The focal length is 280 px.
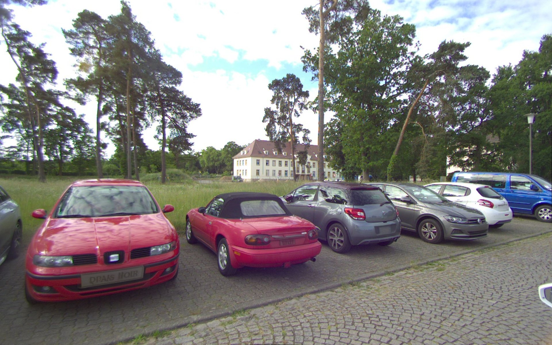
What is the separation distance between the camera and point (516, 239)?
7.67m

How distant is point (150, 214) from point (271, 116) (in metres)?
53.4

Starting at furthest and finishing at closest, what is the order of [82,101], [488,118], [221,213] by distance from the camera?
[488,118] → [82,101] → [221,213]

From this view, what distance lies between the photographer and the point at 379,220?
5.90 m

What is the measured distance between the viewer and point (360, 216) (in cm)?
581

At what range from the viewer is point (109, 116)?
155 feet

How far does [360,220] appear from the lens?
229 inches

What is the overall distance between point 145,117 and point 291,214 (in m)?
47.7

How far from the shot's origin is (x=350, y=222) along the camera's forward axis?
18.9 ft

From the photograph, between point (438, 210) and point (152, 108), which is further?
point (152, 108)

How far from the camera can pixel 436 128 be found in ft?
131

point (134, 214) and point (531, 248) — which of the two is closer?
point (134, 214)

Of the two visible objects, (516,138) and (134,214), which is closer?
(134,214)

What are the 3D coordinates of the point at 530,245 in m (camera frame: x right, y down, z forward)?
(6.07, 1.64, 6.82)

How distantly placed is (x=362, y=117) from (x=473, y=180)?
37.7 m

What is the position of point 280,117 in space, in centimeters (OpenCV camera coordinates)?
(41, -1130, 5800)

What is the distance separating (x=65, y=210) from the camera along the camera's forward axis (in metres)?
4.85

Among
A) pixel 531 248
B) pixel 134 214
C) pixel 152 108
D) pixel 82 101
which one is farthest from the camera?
pixel 152 108

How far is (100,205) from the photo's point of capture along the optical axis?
5.74 m

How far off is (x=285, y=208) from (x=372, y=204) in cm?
199

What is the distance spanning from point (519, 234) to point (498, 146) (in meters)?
46.7

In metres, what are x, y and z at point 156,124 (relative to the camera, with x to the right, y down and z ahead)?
(-18.04, -7.10, 41.87)

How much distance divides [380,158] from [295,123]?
64.8ft
